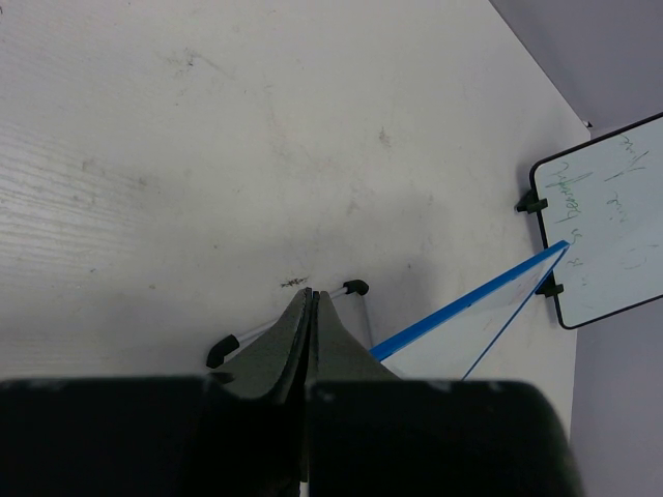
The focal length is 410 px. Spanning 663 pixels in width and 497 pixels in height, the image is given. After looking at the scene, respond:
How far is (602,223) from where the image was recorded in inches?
23.60

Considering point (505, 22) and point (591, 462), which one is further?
point (591, 462)

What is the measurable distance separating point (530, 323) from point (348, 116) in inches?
18.30

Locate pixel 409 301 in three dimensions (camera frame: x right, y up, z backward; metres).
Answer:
(0.083, -0.050, -0.420)

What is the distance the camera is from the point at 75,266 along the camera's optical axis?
21.9cm

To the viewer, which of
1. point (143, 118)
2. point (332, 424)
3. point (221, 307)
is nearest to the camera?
point (332, 424)

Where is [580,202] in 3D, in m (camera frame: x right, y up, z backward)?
(0.365, 0.074, -0.586)

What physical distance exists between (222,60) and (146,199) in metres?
0.11

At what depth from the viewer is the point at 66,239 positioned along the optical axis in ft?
0.71

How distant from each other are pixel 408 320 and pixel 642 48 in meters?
0.59

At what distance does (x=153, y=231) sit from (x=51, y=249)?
0.177 feet

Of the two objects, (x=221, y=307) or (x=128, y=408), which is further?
(x=221, y=307)

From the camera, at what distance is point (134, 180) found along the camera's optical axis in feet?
0.79

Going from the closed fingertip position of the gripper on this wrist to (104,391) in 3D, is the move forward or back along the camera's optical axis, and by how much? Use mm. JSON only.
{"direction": "back", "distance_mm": 117}

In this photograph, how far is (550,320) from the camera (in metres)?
0.69

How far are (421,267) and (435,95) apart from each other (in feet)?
0.63

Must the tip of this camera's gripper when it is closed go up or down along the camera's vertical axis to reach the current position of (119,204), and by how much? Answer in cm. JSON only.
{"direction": "up", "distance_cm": 4.5}

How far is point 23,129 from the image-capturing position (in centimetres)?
20.3

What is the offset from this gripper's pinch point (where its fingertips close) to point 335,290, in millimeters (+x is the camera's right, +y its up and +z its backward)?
(10, -15, -200)

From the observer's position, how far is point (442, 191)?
0.46 m

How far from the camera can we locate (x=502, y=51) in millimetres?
557

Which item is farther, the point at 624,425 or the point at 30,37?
the point at 624,425

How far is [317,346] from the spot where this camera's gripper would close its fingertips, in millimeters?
59

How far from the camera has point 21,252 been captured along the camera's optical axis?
0.20 m

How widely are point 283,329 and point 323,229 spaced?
0.790 feet

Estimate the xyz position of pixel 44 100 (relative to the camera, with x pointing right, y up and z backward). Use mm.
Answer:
(-148, 79, -209)

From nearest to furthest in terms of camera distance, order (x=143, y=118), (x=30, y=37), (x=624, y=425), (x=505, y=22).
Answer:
1. (x=30, y=37)
2. (x=143, y=118)
3. (x=505, y=22)
4. (x=624, y=425)
